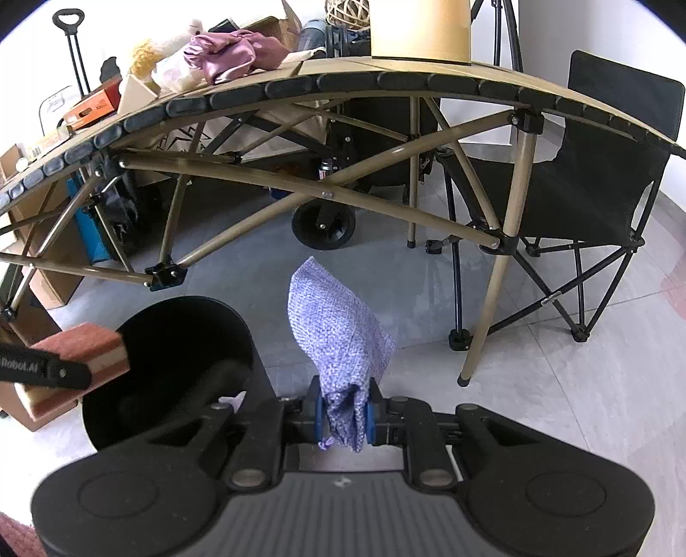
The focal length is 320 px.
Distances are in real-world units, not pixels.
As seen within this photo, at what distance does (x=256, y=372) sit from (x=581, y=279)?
551 mm

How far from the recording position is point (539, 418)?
0.481m

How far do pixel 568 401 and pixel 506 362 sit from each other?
15.8cm

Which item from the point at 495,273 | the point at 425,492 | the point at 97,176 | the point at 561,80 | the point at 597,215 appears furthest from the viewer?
the point at 561,80

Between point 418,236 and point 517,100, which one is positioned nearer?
point 517,100

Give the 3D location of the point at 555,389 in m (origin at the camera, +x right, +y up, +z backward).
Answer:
(0.417, -0.159, -0.515)

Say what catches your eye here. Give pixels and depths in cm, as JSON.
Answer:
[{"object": "cloth", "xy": [334, 334], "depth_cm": 13.6}]

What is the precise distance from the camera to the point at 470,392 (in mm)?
539

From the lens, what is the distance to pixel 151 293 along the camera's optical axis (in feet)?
2.610

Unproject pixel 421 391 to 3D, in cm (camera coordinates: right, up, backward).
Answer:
(13.8, -14.8, -55.1)

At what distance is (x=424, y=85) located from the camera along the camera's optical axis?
0.469 feet

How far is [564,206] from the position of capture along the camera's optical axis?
0.466m

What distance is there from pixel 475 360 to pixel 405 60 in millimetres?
464

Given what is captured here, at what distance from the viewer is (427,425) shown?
7.9cm

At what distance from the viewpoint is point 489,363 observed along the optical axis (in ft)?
1.891

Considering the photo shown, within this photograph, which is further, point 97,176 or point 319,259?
point 319,259

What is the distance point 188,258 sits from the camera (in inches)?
12.81

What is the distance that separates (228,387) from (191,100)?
0.430 metres
